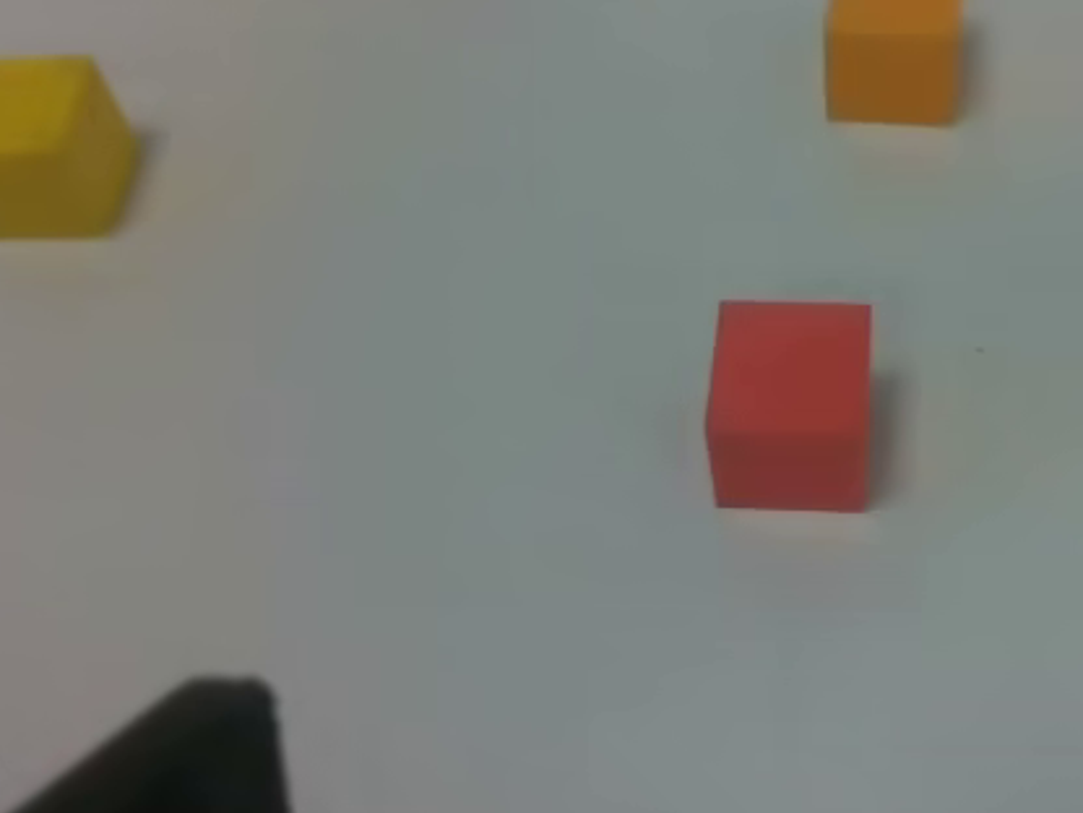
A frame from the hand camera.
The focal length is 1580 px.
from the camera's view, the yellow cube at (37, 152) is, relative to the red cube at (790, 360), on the left.
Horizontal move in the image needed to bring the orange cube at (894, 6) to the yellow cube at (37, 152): left.
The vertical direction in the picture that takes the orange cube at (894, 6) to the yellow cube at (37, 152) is down.
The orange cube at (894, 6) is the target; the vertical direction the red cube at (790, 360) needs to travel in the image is up.
